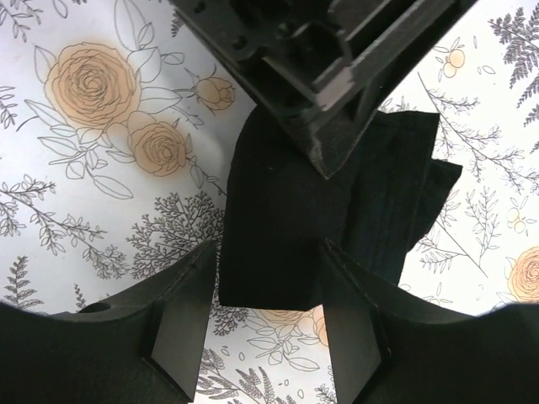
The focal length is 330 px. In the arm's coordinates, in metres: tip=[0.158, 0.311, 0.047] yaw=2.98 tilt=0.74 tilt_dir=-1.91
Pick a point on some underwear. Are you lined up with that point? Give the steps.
Underwear: pixel (269, 243)
Where the gripper would land if lowered straight down: (263, 242)
Offset right in the picture ~ 0.003 m
Offset up in the picture ~ -0.001 m
Picture right, in the arm's axes = (cos(yaw), sin(yaw)) = (cos(2.98), sin(2.98)) = (-0.987, 0.161)
Picture up, in the arm's axes = (-sin(yaw), cos(yaw)) = (-0.161, -0.987)
Move = offset right * picture right + offset up * picture up = 0.003 * (-0.987, 0.161) + (-0.001) * (-0.161, -0.987) = (-0.003, 0.001) m
New position = tip + move = (0.158, 0.311) + (-0.003, 0.001) = (0.155, 0.312) m
Length of the move = sqrt((-0.003)**2 + 0.001**2) = 0.003 m
Lined up (within 0.02 m)? 0.003 < 0.02, so yes
